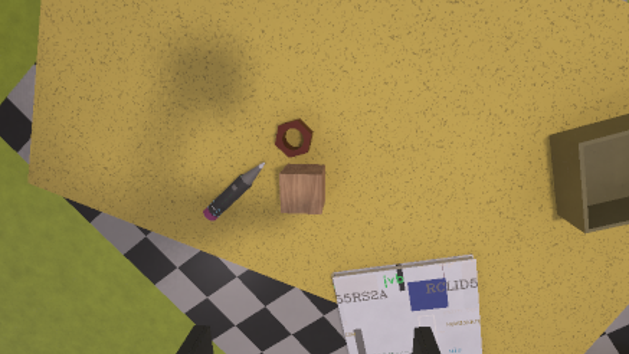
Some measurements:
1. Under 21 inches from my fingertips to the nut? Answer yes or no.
Yes
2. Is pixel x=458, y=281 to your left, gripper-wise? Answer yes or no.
No
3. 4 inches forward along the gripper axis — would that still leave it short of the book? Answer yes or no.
Yes
